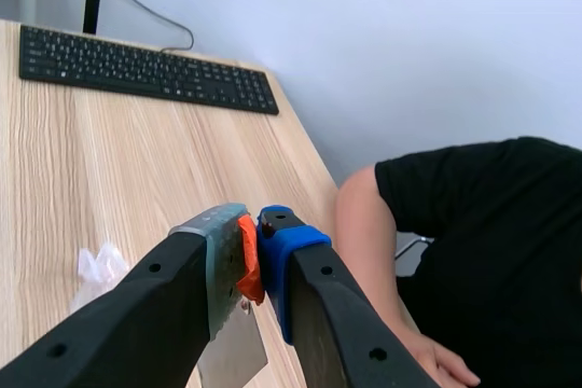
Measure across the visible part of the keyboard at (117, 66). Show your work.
Real size ≈ 41.0 cm
Opposite edges: (20, 52), (272, 90)
Size in the image = √((272 - 20)² + (90 - 52)²) = 255 px
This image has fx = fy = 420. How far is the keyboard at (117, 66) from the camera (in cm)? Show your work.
Distance = focal length × real size / size in the image = 420 × 41.0 / 255 = 67.5 cm
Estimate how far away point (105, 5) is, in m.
0.92
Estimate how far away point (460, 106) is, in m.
0.80
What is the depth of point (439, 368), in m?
0.50
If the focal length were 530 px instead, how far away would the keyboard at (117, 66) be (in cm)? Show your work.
Distance = focal length × real size / size in the image = 530 × 41.0 / 255 = 85.2 cm
